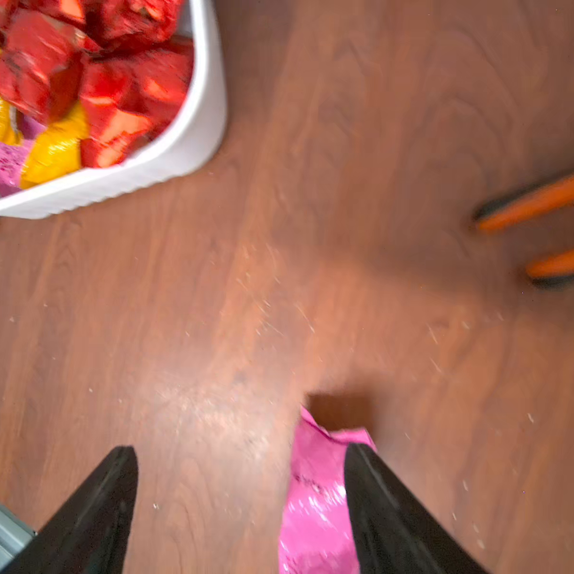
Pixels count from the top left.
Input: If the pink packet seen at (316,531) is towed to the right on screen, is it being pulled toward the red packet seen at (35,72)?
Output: no
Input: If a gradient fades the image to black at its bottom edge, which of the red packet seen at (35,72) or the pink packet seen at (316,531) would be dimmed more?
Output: the pink packet
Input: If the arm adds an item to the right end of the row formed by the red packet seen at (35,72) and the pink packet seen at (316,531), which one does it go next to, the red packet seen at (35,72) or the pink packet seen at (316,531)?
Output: the pink packet
